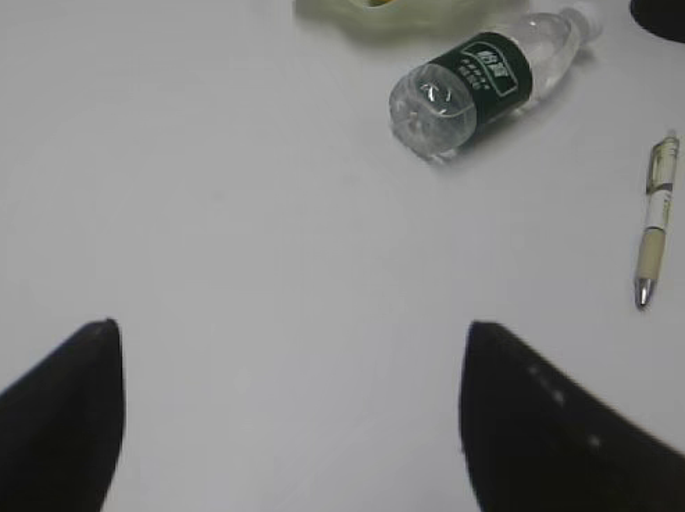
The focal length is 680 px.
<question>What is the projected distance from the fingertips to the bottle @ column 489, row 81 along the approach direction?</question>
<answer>Approximately 32.7 cm.</answer>
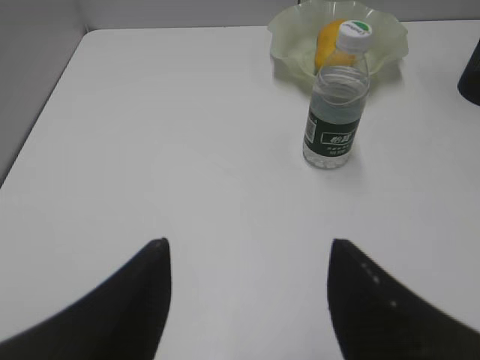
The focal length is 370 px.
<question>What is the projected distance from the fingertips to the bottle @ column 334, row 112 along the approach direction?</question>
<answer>Approximately 27.9 cm.</answer>
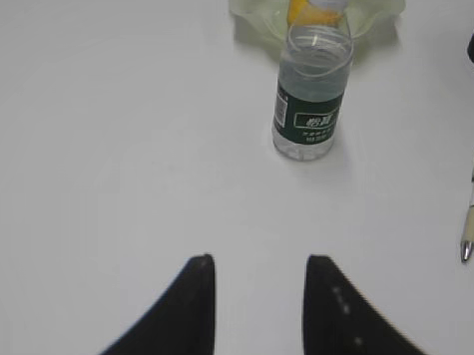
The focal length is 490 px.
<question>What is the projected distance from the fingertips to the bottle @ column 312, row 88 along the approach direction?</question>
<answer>Approximately 28.5 cm.</answer>
